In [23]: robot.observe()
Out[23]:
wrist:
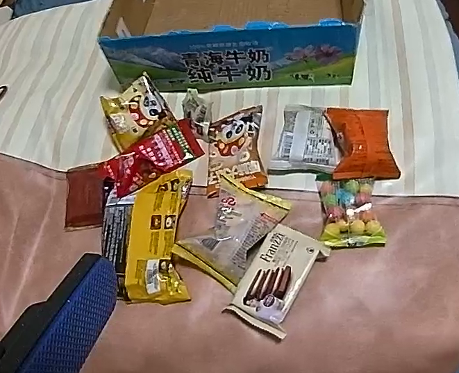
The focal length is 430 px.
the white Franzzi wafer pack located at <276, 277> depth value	43.7 cm.
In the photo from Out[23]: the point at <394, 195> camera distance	47.1 cm.
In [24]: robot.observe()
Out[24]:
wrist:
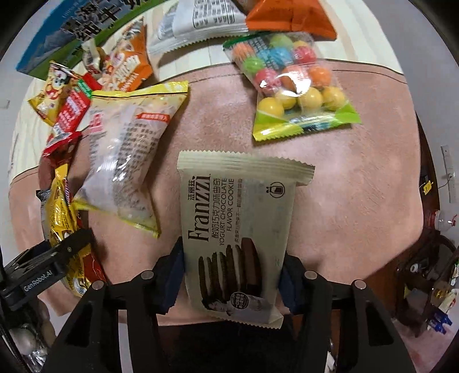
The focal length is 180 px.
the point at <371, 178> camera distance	11.9 cm.
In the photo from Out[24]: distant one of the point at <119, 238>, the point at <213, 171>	The point at <119, 238>.
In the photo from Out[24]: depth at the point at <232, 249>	8.7 cm.
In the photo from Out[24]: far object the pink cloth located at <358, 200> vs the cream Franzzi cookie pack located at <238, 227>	The pink cloth.
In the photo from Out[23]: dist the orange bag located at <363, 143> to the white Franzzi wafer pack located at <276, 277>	18.1 cm.
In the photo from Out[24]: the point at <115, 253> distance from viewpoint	15.0 cm.
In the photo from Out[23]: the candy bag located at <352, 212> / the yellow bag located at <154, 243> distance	22.0 cm.
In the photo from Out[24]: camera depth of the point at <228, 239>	8.6 cm.
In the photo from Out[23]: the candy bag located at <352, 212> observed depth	46.2 cm.
